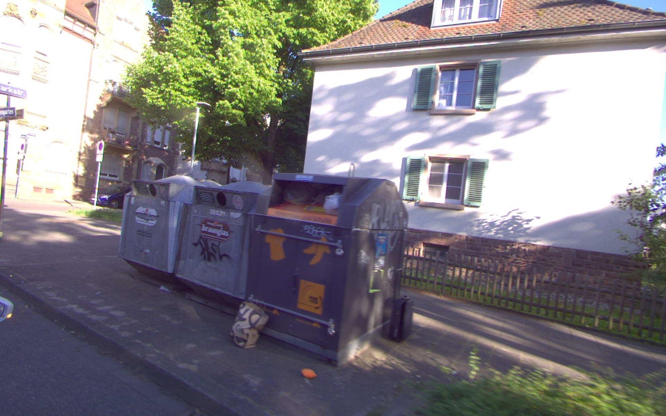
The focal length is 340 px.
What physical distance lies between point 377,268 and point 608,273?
833 centimetres

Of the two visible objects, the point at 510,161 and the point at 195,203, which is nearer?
the point at 195,203

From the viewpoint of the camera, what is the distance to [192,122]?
1402 centimetres

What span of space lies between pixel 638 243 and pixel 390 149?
6735 mm

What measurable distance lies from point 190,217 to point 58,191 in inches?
1031

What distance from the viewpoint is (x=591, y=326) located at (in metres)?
6.01

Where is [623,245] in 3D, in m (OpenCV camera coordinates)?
(7.34, 0.69, 8.70)

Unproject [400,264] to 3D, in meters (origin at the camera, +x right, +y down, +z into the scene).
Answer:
(0.83, 0.57, 4.31)

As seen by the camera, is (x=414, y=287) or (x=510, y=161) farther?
(x=510, y=161)

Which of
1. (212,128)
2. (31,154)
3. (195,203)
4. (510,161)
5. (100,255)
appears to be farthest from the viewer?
(31,154)

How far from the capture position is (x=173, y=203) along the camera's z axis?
4725mm

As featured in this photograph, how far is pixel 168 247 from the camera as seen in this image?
4.72 metres

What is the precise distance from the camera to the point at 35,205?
60.7 ft

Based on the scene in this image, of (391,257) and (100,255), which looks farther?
(100,255)

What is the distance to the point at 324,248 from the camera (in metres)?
3.22

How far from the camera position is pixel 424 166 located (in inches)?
422

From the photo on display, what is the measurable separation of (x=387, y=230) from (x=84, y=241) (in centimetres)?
799

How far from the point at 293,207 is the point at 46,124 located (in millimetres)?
27533

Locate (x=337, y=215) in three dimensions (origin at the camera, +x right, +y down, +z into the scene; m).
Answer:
(0.03, -0.01, 3.30)

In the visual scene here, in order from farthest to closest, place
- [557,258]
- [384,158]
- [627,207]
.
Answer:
[384,158], [557,258], [627,207]

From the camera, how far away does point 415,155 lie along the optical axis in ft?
35.6

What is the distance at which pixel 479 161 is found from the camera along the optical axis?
10.0 metres

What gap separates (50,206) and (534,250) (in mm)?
23258
